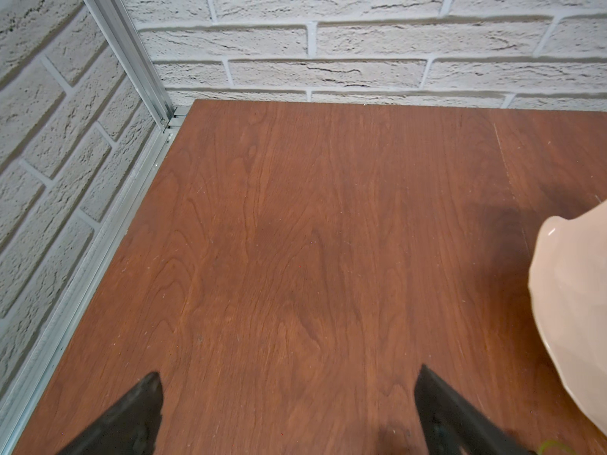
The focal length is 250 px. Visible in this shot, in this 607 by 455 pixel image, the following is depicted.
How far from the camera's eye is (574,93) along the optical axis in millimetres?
413

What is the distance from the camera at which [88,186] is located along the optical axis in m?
0.369

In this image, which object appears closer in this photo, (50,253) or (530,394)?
(530,394)

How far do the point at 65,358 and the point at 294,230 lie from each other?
30.0cm

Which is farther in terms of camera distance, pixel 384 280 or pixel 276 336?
pixel 384 280

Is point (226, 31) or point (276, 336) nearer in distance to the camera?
point (276, 336)

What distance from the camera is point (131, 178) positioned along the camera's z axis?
43.4 centimetres

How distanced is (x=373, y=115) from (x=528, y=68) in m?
0.215

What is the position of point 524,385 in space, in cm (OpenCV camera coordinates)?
(20.6, 13.8, 24.5)

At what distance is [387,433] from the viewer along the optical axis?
0.230 meters

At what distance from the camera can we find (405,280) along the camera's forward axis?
0.990ft

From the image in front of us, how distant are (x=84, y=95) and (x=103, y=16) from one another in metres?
0.117

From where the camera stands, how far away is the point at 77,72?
34.3cm

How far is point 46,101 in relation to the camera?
0.306 m

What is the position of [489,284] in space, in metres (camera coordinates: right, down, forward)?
(0.207, 0.060, 0.295)

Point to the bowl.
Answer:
(602,315)

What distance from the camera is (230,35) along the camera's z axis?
0.404 m

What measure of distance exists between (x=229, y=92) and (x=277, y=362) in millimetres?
444
